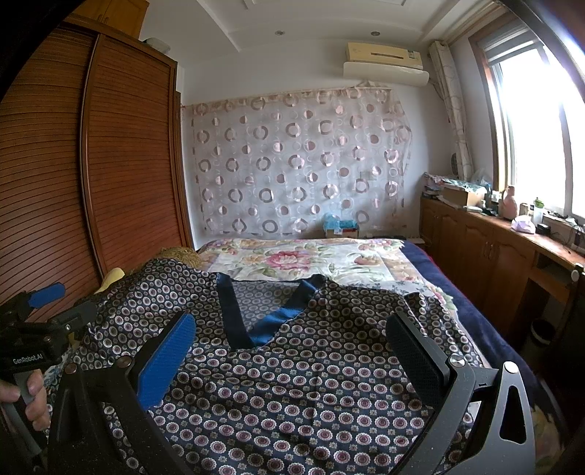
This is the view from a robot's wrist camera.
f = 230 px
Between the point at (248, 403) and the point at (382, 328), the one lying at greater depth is the point at (382, 328).
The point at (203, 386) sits 8 in from the camera.
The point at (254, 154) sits 79 in from the camera.
